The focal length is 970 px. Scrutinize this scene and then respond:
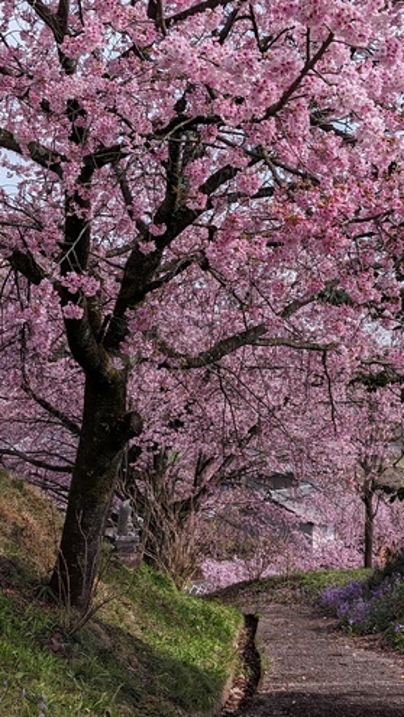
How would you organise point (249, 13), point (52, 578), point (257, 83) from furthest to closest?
1. point (52, 578)
2. point (249, 13)
3. point (257, 83)

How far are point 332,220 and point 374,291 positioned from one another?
2232 millimetres

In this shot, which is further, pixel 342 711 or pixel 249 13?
pixel 342 711

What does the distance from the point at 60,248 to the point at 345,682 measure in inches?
224

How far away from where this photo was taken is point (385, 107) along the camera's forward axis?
619 cm

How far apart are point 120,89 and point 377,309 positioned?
3513 mm

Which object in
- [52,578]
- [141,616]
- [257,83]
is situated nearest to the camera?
[257,83]

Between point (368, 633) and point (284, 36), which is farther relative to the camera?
point (368, 633)

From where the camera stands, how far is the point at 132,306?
25.7 feet

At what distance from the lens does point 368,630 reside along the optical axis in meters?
14.5

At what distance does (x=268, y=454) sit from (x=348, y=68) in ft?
44.8

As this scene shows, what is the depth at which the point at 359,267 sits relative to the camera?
25.2ft

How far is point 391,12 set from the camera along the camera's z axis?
5110 millimetres

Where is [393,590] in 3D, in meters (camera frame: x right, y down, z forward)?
(3.02, 3.64, 15.46)

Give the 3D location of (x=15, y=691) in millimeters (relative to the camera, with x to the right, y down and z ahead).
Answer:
(-1075, 1918, 5798)

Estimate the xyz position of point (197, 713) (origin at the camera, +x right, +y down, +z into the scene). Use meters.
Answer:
(-0.03, 2.92, 8.22)

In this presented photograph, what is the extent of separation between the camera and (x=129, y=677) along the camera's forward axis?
763 centimetres

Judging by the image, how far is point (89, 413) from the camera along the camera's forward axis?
805 cm

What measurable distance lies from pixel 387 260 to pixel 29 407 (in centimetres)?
1005

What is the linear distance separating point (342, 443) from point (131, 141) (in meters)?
12.0

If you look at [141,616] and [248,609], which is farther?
[248,609]

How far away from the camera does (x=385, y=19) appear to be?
15.1 feet

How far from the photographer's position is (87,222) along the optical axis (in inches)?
278
